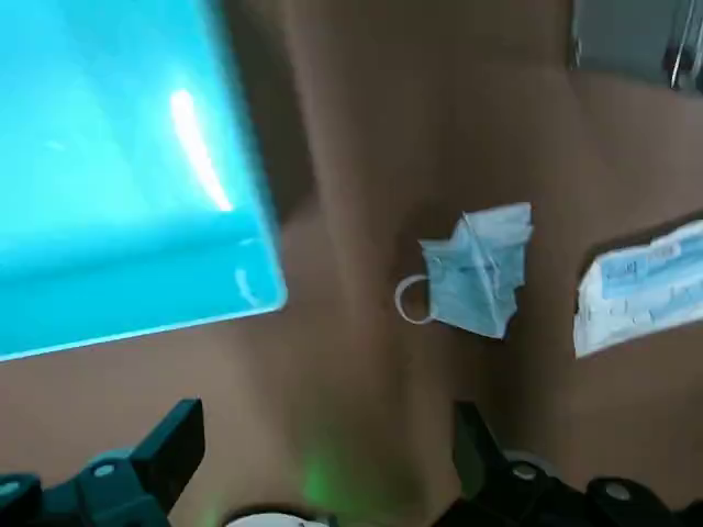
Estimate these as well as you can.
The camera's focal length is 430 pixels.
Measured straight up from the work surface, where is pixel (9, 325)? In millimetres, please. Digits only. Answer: 63
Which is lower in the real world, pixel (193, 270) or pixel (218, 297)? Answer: pixel (193, 270)
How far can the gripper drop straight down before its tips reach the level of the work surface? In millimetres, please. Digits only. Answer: 242
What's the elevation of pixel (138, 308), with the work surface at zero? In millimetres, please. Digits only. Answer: 75
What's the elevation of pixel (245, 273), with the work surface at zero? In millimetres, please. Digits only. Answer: 54
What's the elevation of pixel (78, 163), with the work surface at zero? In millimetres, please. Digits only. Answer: 0
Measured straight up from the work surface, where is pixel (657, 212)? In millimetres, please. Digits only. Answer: 0
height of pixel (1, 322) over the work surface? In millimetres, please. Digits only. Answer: 57
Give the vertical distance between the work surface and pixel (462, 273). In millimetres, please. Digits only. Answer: 16
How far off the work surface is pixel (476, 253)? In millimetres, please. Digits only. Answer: 17
